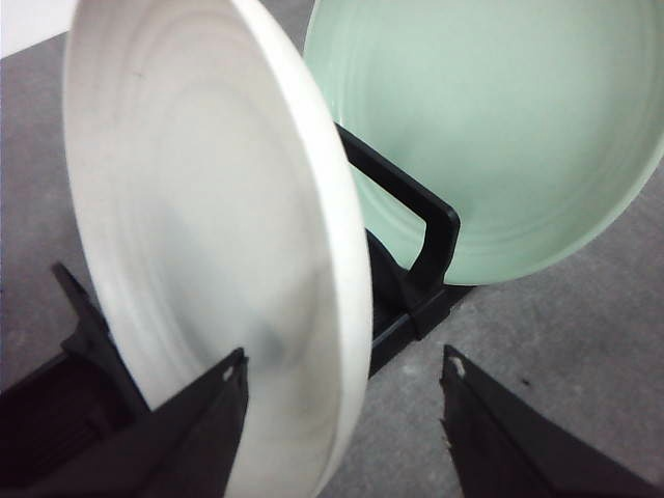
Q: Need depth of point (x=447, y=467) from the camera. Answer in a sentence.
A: Its depth is about 0.221 m.
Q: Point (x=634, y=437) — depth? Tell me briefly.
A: Roughly 0.220 m from the viewpoint.
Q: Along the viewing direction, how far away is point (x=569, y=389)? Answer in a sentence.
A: It's roughly 0.236 m from the lens.
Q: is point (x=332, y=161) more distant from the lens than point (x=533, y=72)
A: No.
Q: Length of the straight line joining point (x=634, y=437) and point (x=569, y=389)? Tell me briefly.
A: About 0.033 m apart.
